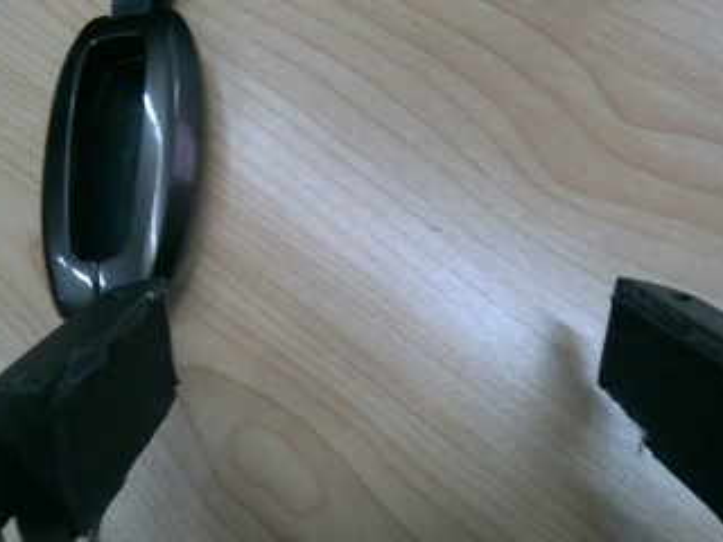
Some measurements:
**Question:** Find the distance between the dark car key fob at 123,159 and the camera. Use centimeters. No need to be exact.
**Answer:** 12 cm

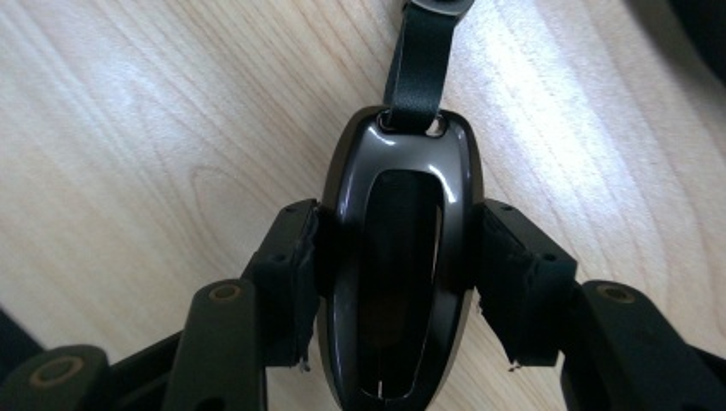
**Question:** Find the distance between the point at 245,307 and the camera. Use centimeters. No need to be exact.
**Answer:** 6 cm

